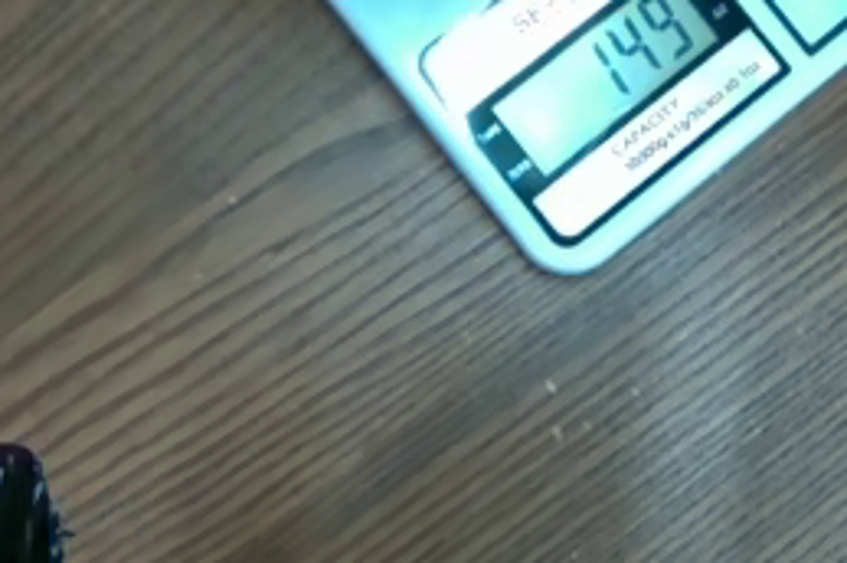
From this vantage point, how far off is the display at (613, 67)? Reply in plain English.
In camera coordinates, the display at (613, 67) has a depth of 244mm.
I need the length of the display at (613, 67). Reply in plain English.
Tip to tip, the display at (613, 67) measures about 51mm.
need width of the display at (613, 67)
Reply in plain English.
The estimated width of the display at (613, 67) is 21mm.
